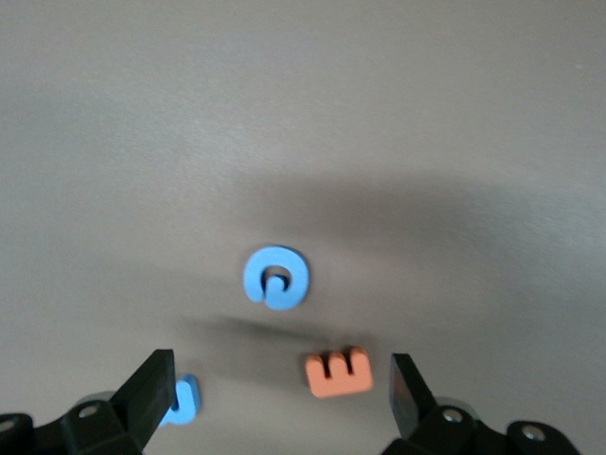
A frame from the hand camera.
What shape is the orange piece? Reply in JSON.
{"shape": "three-pronged, like a letter E or M"}
What's the gripper-frame vertical offset between the gripper's line and the orange letter at x=339, y=371 in inches?
down 0.4 inches
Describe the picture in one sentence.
A gripper's two black fingers reach in from the bottom over a plain grey surface holding a few blue and orange letter-shaped pieces.
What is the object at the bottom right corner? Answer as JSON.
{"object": "black gripper finger"}
State whether the orange letter at x=339, y=371 appears left or right of the gripper.
right
